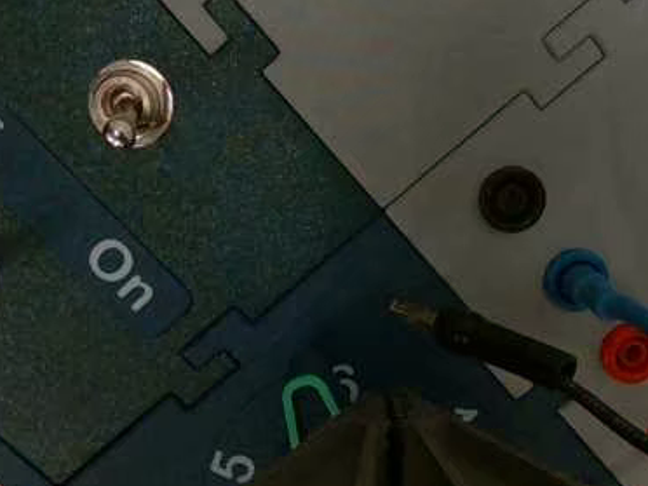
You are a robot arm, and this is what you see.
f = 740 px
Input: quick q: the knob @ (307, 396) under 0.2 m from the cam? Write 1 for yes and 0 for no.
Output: 1
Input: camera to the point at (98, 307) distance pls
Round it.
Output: 0.16 m
